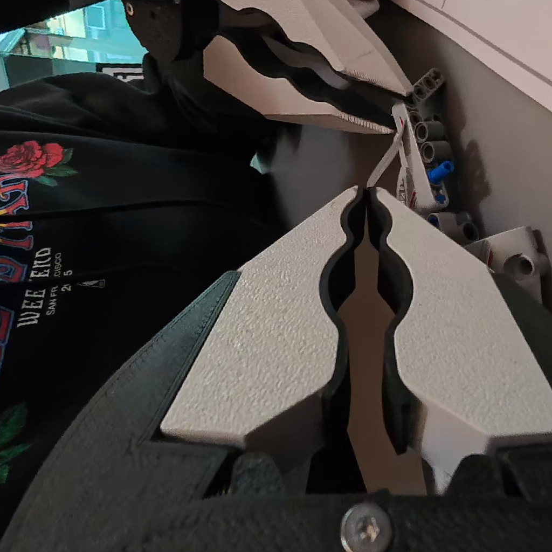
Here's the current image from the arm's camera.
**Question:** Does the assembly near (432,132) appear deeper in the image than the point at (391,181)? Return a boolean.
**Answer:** false

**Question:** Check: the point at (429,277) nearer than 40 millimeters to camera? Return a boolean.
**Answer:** false

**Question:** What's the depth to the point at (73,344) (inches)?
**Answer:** Depth: 11.5 inches.

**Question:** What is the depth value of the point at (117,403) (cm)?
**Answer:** Maybe 7.7 centimeters.

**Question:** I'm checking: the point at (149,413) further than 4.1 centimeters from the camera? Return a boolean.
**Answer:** true

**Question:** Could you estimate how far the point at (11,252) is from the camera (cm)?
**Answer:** Its depth is about 30.7 centimeters.

